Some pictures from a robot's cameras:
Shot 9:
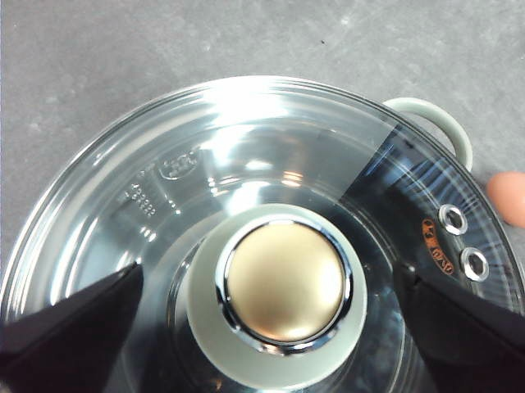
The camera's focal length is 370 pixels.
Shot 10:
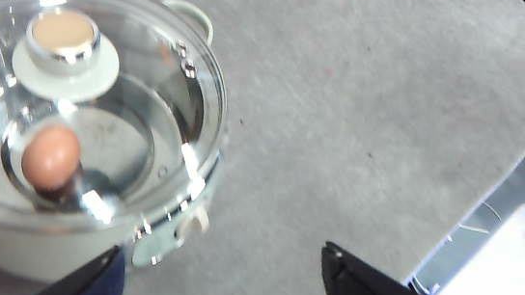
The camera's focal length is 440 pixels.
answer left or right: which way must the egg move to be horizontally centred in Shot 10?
right
